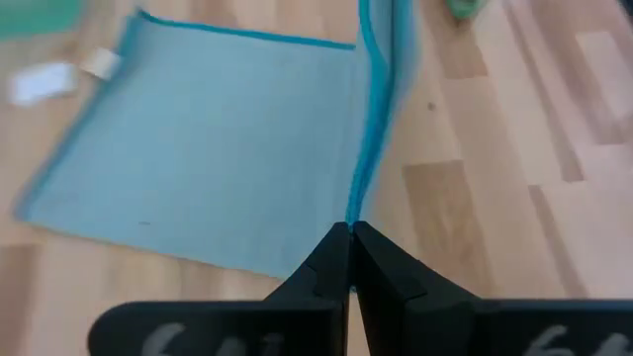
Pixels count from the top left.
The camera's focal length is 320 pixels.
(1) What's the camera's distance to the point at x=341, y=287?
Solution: 0.063 m
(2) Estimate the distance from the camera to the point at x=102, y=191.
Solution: 0.236 m
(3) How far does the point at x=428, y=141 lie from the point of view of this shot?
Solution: 0.249 m
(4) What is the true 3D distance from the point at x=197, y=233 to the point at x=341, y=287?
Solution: 0.185 m
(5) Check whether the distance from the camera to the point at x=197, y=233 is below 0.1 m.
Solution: no
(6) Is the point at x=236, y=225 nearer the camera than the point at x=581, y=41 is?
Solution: yes
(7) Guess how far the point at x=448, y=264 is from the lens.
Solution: 0.216 m
